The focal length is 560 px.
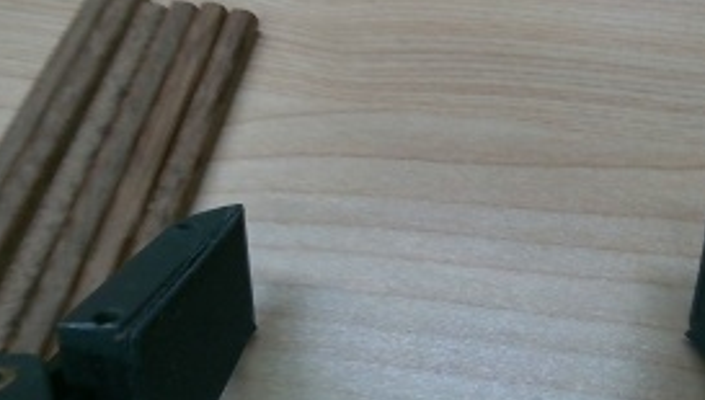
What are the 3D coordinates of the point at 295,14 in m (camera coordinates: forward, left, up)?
(0.145, 0.014, 0.047)

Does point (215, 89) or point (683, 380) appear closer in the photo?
point (683, 380)

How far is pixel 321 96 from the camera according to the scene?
0.131 meters

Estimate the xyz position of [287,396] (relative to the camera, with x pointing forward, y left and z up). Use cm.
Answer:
(10.0, 1.1, -3.4)

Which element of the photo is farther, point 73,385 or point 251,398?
point 251,398

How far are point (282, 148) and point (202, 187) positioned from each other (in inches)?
0.73

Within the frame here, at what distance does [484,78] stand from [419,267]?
0.049 meters

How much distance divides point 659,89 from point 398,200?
67mm

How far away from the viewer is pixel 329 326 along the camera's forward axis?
4.12 inches

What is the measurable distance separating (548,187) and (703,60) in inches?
2.12

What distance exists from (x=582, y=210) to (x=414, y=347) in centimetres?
4.4

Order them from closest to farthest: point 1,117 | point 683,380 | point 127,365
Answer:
point 127,365, point 683,380, point 1,117

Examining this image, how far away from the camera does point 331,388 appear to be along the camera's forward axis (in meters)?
0.099

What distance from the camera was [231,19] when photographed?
0.450ft

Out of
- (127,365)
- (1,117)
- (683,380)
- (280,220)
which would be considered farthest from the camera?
(1,117)

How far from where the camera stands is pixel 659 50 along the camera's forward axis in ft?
0.417

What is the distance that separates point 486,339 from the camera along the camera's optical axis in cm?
10.0

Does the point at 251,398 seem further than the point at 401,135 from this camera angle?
No

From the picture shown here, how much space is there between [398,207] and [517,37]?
0.181 ft

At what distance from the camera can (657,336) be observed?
0.096 metres

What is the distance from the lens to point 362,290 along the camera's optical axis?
10.7cm

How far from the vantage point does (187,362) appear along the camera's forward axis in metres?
0.071

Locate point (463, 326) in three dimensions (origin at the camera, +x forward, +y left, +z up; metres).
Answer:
(0.101, -0.021, -0.023)
